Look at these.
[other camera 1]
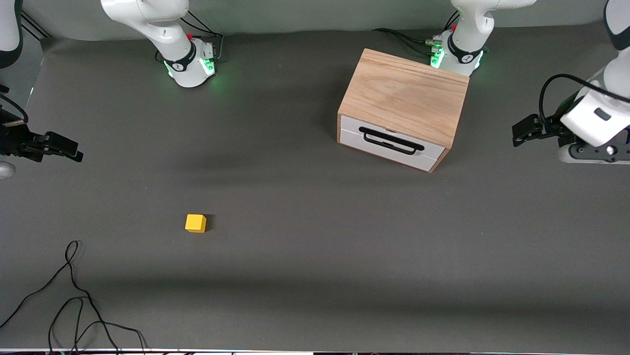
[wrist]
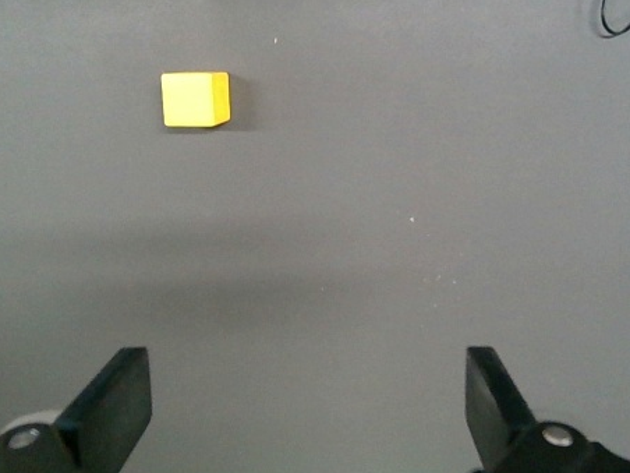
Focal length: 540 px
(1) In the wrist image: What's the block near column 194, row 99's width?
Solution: around 6.7 cm
